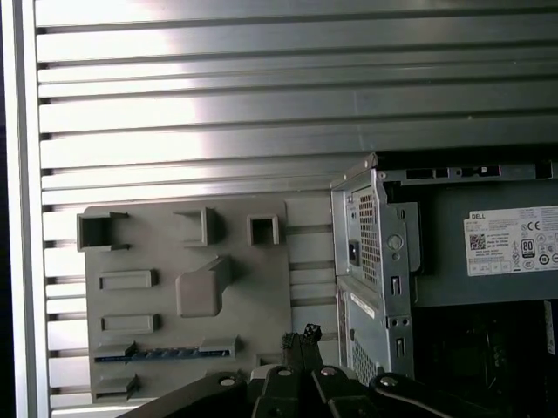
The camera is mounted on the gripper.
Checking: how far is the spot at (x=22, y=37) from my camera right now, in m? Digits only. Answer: 0.386
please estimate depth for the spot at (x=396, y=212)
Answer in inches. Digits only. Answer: 8.4
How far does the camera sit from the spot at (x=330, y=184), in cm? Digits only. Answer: 36.8
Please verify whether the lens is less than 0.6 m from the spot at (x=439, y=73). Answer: Yes
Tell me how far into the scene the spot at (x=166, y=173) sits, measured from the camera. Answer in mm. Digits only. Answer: 381
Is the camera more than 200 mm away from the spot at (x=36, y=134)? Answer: Yes
